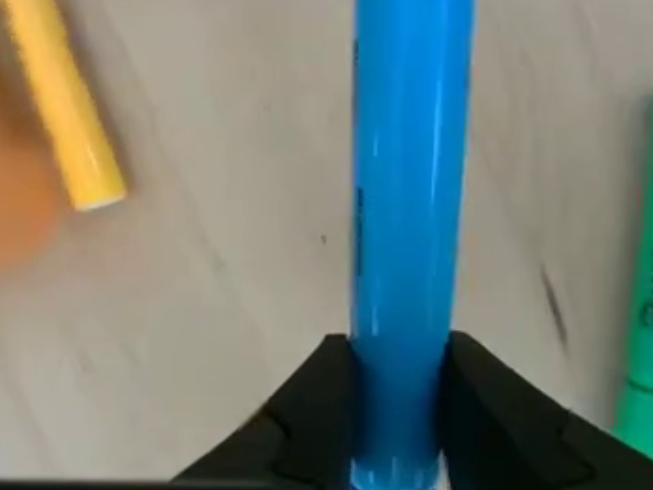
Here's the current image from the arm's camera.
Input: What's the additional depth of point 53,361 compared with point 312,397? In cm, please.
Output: 14.4
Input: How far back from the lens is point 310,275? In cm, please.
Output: 20.8
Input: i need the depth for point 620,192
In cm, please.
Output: 19.4
